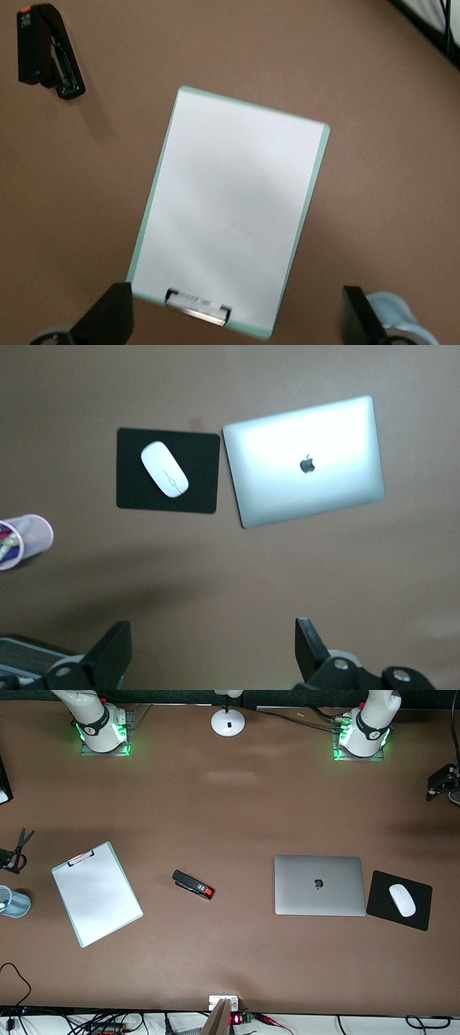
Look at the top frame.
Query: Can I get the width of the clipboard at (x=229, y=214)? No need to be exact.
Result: Just about 22 centimeters.
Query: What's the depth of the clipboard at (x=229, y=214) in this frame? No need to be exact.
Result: The clipboard at (x=229, y=214) sits about 50 centimeters away.
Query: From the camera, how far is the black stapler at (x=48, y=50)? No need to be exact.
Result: Maybe 47 centimeters.
